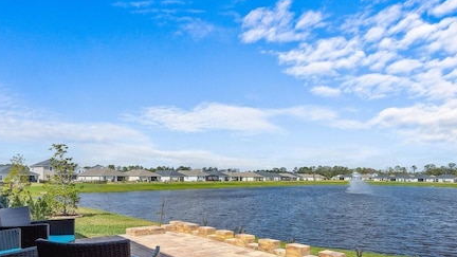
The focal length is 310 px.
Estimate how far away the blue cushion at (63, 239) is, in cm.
439.5
